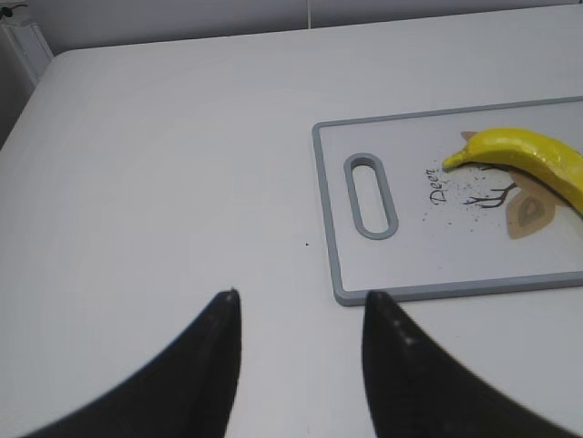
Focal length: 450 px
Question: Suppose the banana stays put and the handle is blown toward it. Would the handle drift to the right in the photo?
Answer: Yes.

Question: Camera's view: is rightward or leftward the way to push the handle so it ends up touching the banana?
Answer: Rightward.

